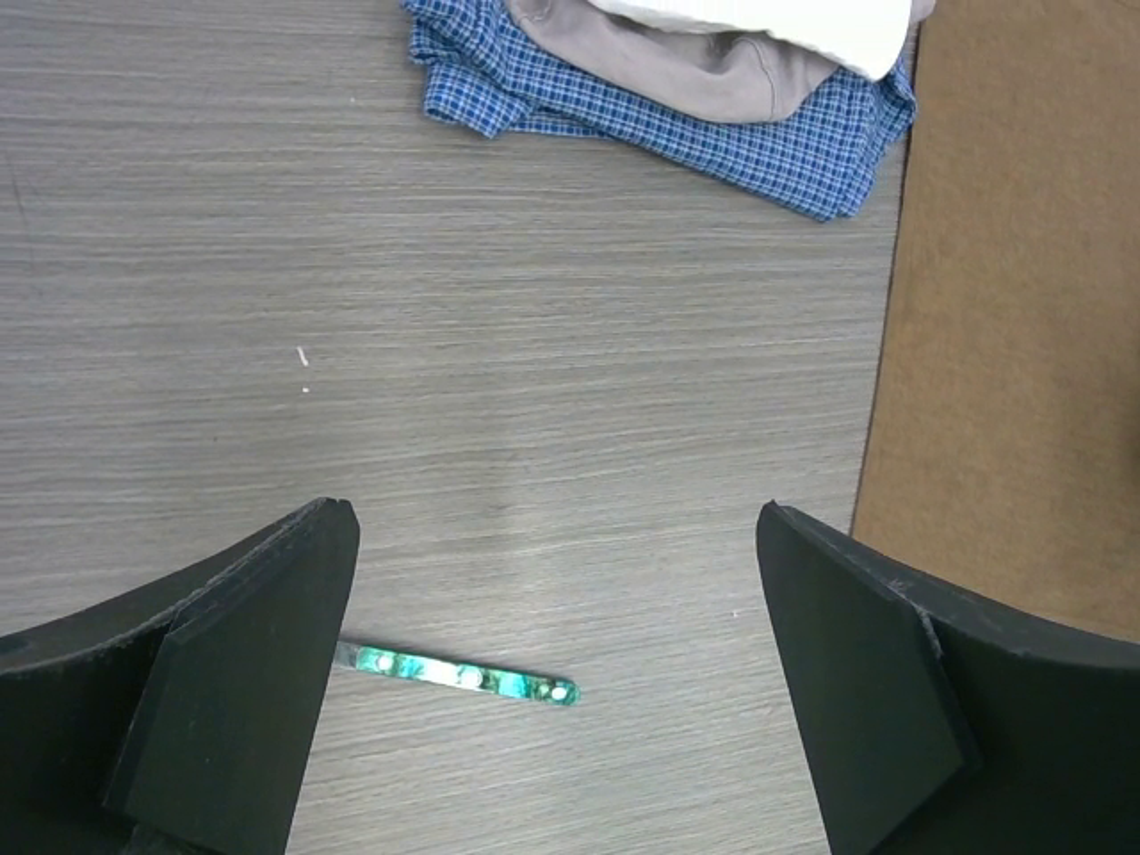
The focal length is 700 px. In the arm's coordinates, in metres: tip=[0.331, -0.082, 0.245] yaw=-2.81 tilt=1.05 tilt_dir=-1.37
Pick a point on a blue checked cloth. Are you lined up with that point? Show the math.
Blue checked cloth: at (492, 81)
Spot straight below the gripper: (465, 534)
Gap right in the image ≈ 0.006 m
Gap up in the image ≈ 0.242 m
Image right, in the arm's axes = (cos(yaw), sin(yaw)) = (cos(-2.81), sin(-2.81)) = (-0.946, -0.326)
Image up, in the arm's axes = (-sin(yaw), cos(yaw)) = (0.326, -0.946)
Move = gap right · image right + gap up · image up = 0.006 · (-0.946, -0.326) + 0.242 · (0.326, -0.946) = (0.073, -0.231) m
Target = tip + move = (0.331, -0.082) + (0.073, -0.231) = (0.404, -0.313) m
Distance to move = √(0.073² + (-0.231)²) = 0.242 m
Lined up (within 0.02 m)? 0.242 ≥ 0.02, so no
